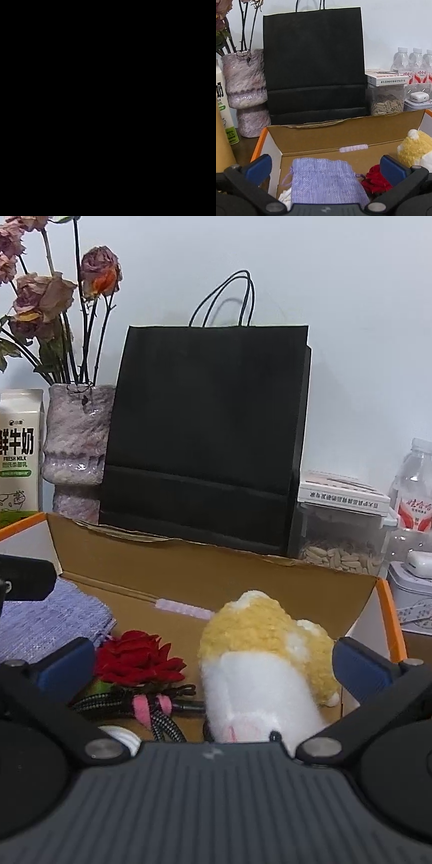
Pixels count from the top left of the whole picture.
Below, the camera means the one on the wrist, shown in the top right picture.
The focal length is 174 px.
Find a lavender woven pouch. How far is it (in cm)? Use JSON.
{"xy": [326, 180], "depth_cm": 20.9}
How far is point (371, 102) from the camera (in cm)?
45.7
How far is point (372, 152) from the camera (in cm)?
32.4
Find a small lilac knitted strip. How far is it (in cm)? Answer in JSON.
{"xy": [353, 148], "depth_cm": 33.5}
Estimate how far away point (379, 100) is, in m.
0.449
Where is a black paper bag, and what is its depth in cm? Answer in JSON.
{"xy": [314, 59], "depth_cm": 40.7}
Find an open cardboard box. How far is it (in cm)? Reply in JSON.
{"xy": [349, 126], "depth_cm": 31.8}
